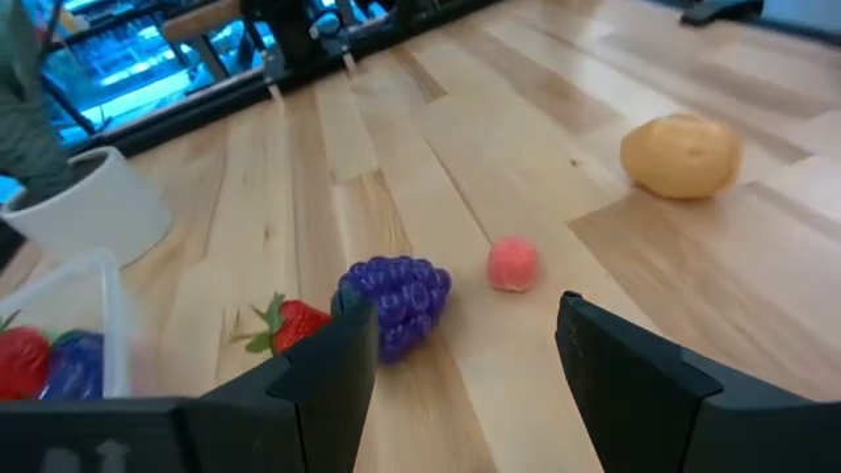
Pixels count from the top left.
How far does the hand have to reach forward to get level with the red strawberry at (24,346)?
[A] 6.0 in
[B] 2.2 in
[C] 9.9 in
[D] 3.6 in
[D] 3.6 in

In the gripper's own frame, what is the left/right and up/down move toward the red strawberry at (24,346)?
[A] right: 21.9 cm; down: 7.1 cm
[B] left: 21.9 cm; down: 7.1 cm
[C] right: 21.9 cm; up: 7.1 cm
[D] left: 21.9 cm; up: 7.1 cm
[B] left: 21.9 cm; down: 7.1 cm

